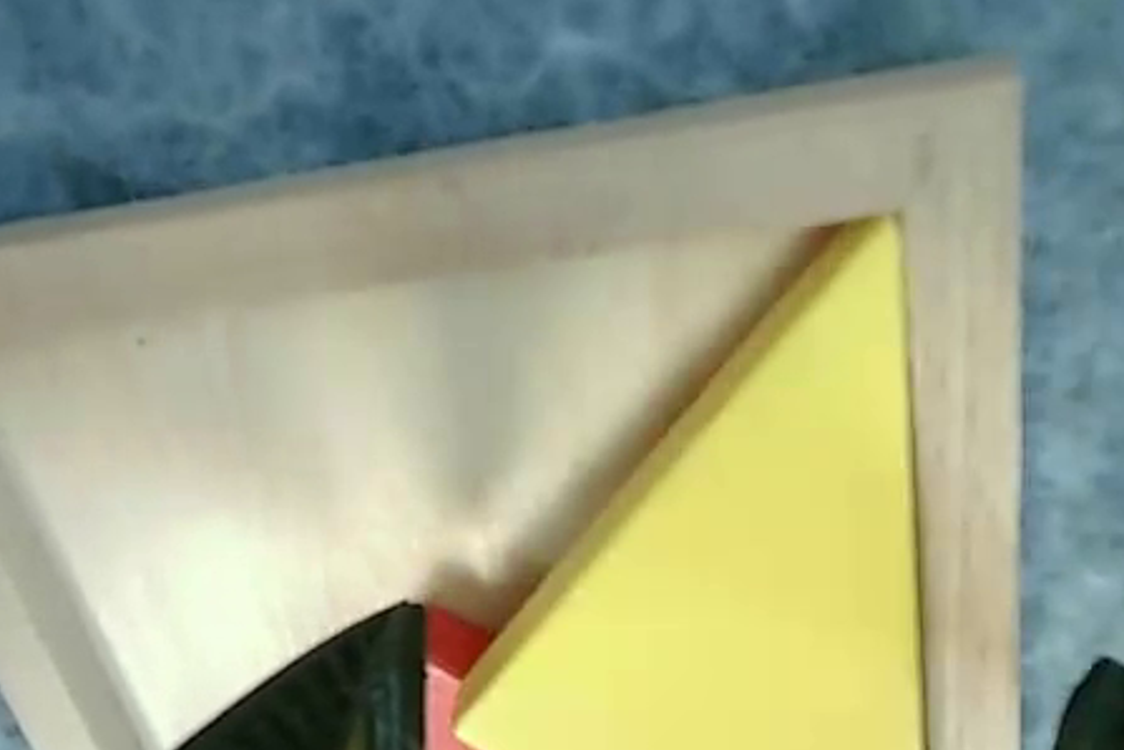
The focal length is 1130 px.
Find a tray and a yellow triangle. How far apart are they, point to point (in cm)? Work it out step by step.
Tray: pixel (391, 202), depth ~ 10.6 cm
Yellow triangle: pixel (765, 582), depth ~ 11.7 cm
Offset across the image ~ 5.3 cm
Depth offset = 11.7 - 10.6 = 1.1 cm
Total distance = sqrt(offset across the image**2 + depth offset**2) = sqrt(5.3**2 + 1.1**2) = 5.4 cm
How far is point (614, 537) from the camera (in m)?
0.12
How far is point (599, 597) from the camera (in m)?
0.12
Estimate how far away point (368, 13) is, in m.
0.10
